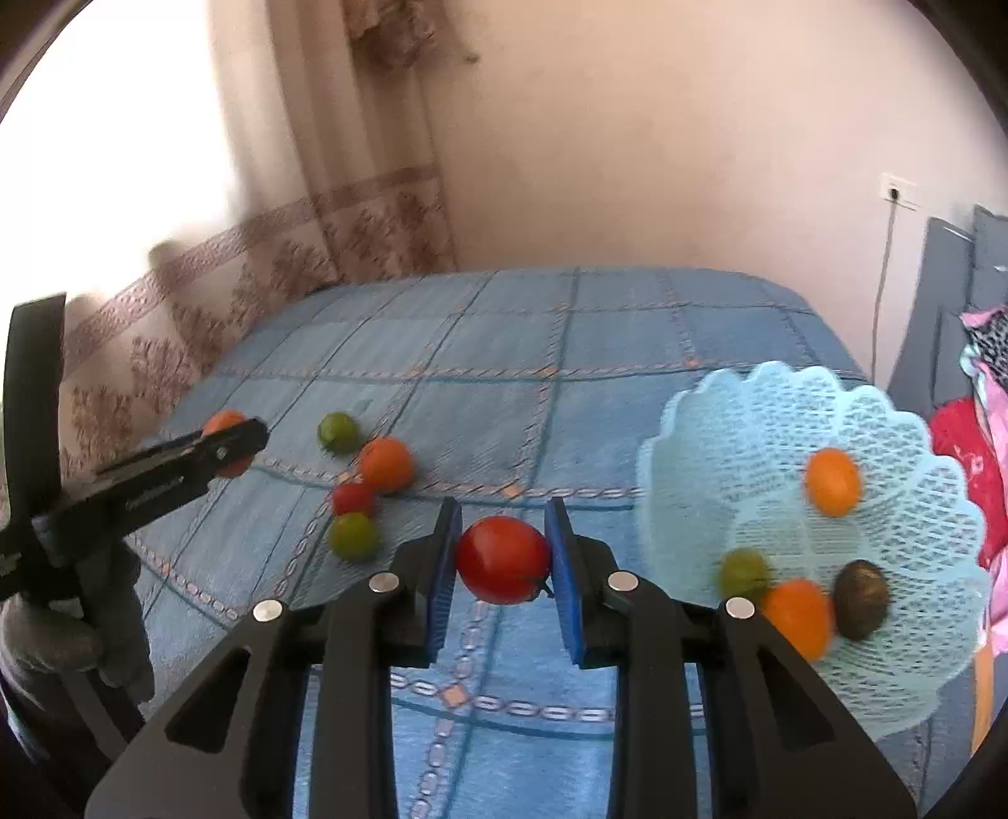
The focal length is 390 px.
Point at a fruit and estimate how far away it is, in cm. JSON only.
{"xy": [383, 462], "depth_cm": 24.1}
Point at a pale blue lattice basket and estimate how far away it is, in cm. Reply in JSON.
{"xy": [719, 476], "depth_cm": 19.5}
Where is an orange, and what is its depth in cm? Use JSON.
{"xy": [827, 473], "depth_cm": 15.6}
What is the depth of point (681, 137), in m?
0.782
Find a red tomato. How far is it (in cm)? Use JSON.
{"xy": [502, 558], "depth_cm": 9.7}
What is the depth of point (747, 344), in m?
0.304
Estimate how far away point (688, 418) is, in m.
0.192
